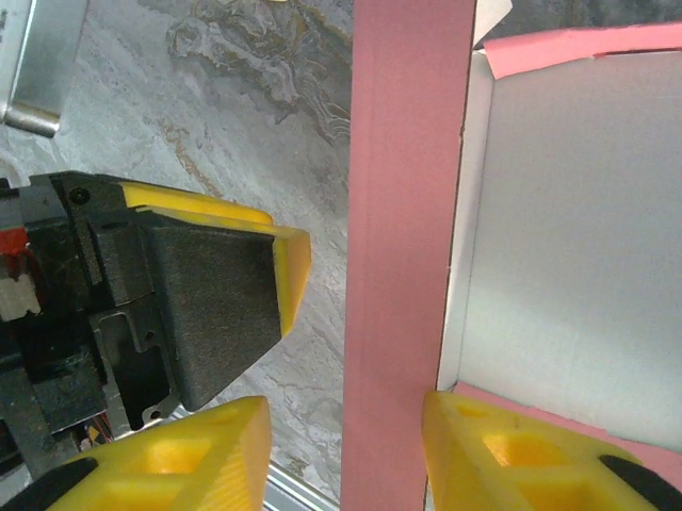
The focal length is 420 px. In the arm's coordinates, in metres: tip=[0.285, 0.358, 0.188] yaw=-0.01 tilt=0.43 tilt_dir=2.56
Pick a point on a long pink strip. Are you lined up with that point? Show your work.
Long pink strip: at (410, 43)
Going straight down, the gripper lands at: (364, 387)
Offset right in the image ≈ 0.012 m
Offset up in the image ≈ 0.078 m
Image right, in the arm's axes = (cos(yaw), sin(yaw)) = (cos(-0.01), sin(-0.01)) = (1.000, -0.010)
Image up, in the arm's axes = (-sin(yaw), cos(yaw)) = (0.010, 1.000)
Move = offset right × image right + offset up × image up = 0.012 × (1.000, -0.010) + 0.078 × (0.010, 1.000) = (0.013, 0.078) m
Goal = tip + move = (0.285, 0.358) + (0.013, 0.078) = (0.298, 0.436) m
Distance to move = √(0.013² + 0.078²) = 0.079 m
Lined up (within 0.02 m)? 0.079 ≥ 0.02, so no
